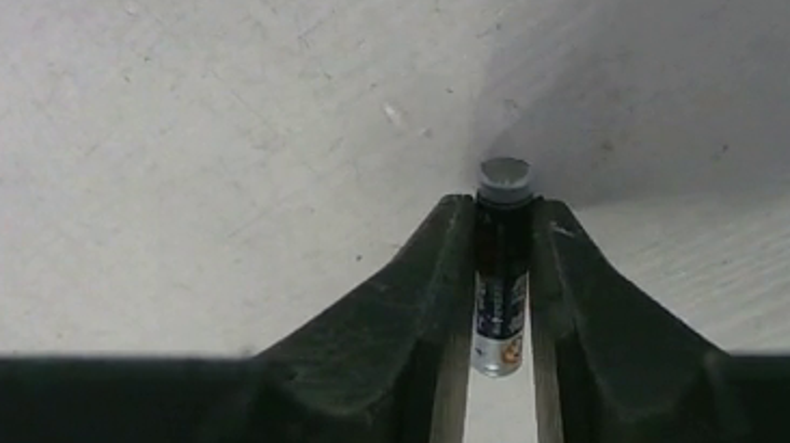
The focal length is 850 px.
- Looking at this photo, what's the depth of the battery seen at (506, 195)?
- roughly 148 millimetres
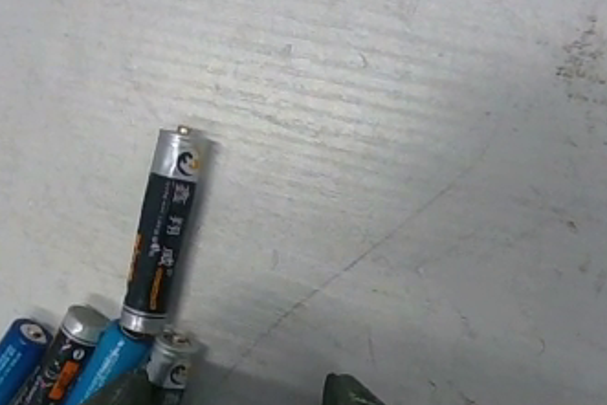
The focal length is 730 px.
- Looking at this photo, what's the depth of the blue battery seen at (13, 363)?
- roughly 160 millimetres
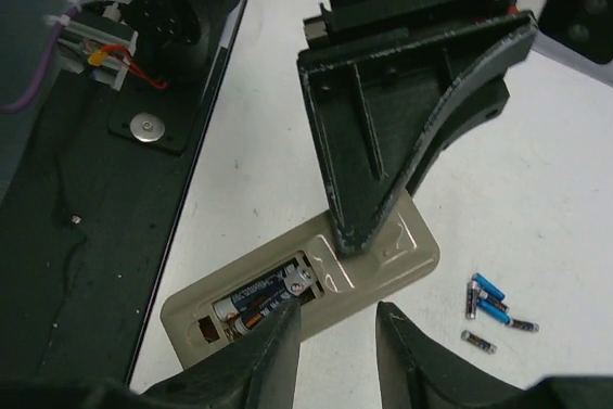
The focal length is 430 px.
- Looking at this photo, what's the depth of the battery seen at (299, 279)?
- roughly 190 millimetres
